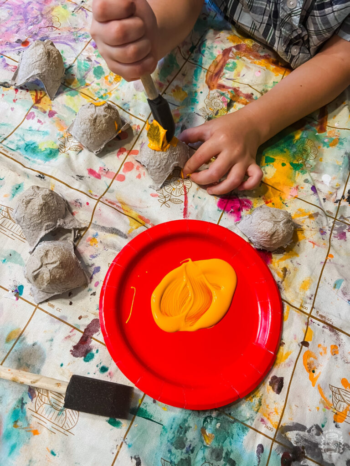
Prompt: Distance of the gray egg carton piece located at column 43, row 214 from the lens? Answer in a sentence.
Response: I'd say 15.3 inches.

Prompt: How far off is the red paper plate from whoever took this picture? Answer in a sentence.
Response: Its depth is about 14.9 inches.

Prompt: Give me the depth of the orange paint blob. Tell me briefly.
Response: Estimated at 15.4 inches.

